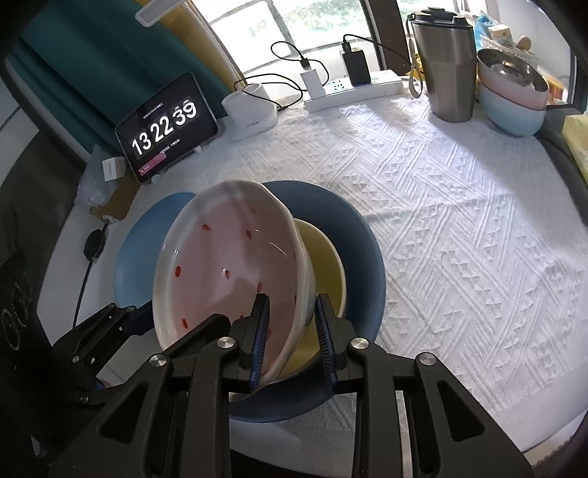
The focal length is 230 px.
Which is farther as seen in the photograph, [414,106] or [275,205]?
[414,106]

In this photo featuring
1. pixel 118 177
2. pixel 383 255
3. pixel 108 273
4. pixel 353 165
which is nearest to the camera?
pixel 383 255

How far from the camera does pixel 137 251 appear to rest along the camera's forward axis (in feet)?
0.999

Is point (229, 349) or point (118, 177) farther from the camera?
point (118, 177)

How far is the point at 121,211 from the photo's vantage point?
0.428 m

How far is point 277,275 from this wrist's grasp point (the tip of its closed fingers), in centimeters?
2.1

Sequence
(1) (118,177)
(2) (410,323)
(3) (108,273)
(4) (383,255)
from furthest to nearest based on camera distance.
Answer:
(1) (118,177) → (3) (108,273) → (4) (383,255) → (2) (410,323)

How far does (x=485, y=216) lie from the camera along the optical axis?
16.2cm

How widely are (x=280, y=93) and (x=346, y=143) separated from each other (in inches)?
9.88

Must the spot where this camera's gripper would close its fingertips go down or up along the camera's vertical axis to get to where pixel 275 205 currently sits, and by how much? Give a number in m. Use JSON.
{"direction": "up", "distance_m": 0.054}

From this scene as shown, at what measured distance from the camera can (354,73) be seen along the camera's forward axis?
0.970ft

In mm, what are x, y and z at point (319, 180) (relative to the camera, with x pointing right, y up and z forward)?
(34, 71, 266)

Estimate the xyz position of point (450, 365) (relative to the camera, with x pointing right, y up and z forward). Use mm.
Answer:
(123, -97, 122)

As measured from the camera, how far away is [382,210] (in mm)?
214

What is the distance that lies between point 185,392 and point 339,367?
5.9cm

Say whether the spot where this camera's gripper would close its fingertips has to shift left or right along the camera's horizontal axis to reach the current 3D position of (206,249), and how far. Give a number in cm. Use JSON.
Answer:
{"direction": "left", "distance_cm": 6.0}

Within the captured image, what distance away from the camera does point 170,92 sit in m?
0.365

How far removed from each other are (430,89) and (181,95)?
1.534ft

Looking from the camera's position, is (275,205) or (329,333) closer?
(329,333)

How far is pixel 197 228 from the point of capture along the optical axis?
0.143 meters

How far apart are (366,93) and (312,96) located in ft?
0.313

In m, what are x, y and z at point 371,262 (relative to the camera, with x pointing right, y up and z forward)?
(0.043, -0.012, 0.115)

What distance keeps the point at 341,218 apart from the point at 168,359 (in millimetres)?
118

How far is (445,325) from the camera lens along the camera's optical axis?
140mm

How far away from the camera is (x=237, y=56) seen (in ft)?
4.717

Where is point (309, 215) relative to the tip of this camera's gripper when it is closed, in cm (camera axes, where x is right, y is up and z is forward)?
(1.2, 5.3, 2.5)
